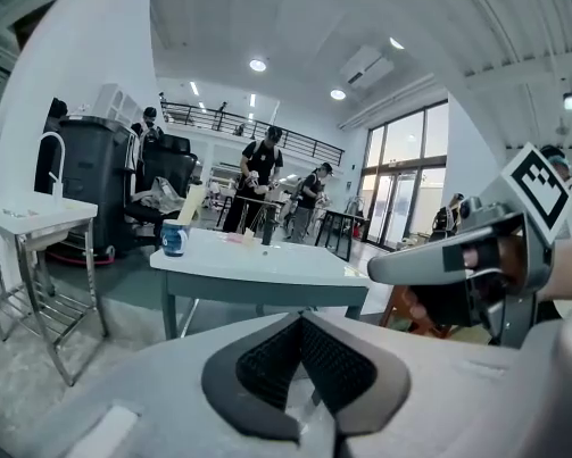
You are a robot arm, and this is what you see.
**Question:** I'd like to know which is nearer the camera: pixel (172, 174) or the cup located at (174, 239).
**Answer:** The cup located at (174, 239).

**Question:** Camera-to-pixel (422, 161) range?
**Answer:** Approx. 3.50m.

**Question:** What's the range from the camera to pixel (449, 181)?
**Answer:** Approx. 2.58m.

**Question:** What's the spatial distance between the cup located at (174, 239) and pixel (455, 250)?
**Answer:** Approx. 0.52m.

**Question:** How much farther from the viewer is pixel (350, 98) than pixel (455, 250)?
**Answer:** Approx. 5.02m.

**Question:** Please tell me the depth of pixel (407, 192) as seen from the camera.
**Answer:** Approx. 4.00m.

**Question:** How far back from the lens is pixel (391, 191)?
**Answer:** Approx. 4.48m.

